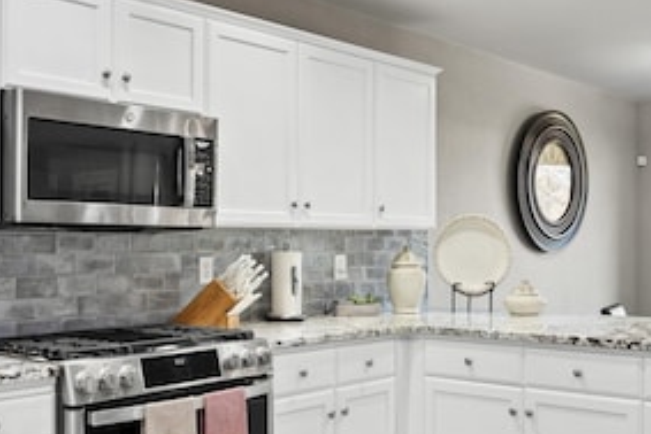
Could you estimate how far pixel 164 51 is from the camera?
3265mm

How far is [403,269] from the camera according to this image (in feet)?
13.8

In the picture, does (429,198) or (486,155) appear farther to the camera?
(486,155)

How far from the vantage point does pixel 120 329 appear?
3.32m

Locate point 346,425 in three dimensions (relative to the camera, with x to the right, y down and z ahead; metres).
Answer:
(0.08, 0.81, 3.41)

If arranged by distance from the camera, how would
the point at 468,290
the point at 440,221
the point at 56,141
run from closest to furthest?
the point at 56,141
the point at 468,290
the point at 440,221

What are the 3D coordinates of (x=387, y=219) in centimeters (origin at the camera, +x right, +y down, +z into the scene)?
(30, 1, 412)

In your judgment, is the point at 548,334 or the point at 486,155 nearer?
the point at 548,334

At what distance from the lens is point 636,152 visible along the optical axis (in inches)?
274

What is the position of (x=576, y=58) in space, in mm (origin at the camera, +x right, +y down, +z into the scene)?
(1567, -992, 5419)

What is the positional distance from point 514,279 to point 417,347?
1994mm

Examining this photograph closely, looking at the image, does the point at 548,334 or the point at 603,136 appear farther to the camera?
the point at 603,136

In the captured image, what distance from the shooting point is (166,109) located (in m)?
3.22

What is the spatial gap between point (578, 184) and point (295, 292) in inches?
120

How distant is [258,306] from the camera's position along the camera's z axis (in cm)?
392

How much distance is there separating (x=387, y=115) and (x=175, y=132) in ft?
4.20

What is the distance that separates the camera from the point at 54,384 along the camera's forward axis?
258cm

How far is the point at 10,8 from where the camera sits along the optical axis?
287 cm

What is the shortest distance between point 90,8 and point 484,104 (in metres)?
2.88

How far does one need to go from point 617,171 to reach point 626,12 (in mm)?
2603

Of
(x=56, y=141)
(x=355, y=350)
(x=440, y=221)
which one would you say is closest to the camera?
(x=56, y=141)

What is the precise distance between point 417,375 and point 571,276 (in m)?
2.85

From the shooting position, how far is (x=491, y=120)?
5.42 m
